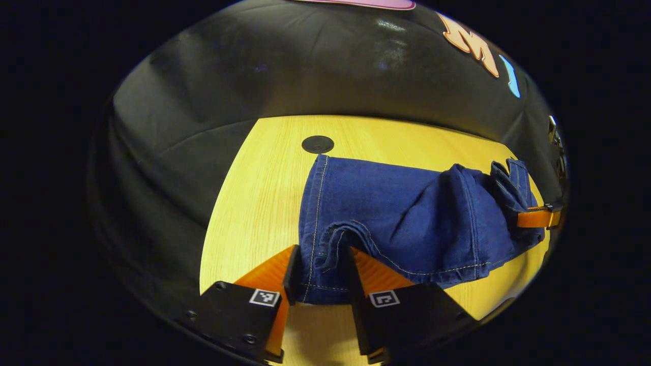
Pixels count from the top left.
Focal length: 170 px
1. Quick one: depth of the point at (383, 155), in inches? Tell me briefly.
Relative to the camera, the point at (383, 155) sits at a depth of 10.0 inches.
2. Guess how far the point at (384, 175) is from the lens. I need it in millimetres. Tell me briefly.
The distance from the camera to the point at (384, 175) is 205 millimetres.
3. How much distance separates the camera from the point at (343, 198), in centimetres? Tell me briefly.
From the viewpoint of this photo, the point at (343, 198) is 17.5 centimetres away.
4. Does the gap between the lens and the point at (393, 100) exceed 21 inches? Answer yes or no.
No.
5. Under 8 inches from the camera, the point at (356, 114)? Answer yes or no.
No.
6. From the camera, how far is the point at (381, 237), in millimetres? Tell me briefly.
Relative to the camera, the point at (381, 237) sits at a depth of 141 millimetres.
